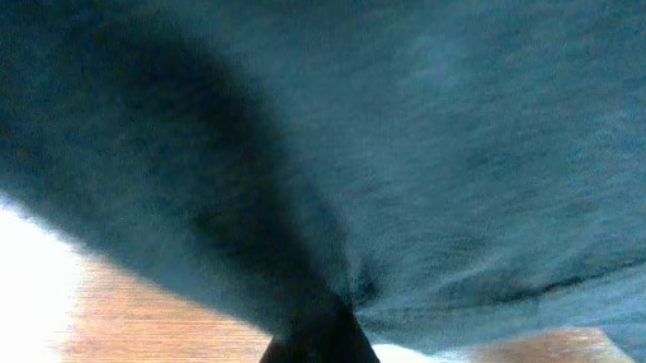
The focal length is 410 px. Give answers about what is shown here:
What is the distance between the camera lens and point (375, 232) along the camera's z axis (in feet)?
0.267

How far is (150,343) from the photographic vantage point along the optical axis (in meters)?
0.109

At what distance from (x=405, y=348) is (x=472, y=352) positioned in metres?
0.023

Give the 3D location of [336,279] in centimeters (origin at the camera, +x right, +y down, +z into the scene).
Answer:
(0.3, 2.2, 9.0)

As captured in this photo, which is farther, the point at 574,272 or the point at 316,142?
the point at 574,272

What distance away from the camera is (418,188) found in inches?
2.92

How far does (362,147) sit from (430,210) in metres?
0.022

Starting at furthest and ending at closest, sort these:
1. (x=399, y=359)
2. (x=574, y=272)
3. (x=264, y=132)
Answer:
1. (x=399, y=359)
2. (x=574, y=272)
3. (x=264, y=132)

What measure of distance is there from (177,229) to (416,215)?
0.146 ft

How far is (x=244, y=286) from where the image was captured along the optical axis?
0.286 ft

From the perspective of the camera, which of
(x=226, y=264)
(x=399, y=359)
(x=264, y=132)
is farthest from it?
(x=399, y=359)

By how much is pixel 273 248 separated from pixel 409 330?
0.055 meters

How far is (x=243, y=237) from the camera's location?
0.077 meters

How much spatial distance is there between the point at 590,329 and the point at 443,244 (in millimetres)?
72

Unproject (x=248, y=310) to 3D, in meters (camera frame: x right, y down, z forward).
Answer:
(-0.017, 0.029, 0.093)

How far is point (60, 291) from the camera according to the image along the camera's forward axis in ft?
0.283

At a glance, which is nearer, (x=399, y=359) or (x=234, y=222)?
(x=234, y=222)

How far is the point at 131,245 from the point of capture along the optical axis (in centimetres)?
7.5

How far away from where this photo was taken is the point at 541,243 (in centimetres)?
9.1

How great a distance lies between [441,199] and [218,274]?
0.047 m

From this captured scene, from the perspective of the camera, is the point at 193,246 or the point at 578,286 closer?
the point at 193,246

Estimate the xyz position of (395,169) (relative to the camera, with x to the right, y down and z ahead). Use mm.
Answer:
(12, -2, 70)

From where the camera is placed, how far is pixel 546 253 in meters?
0.094
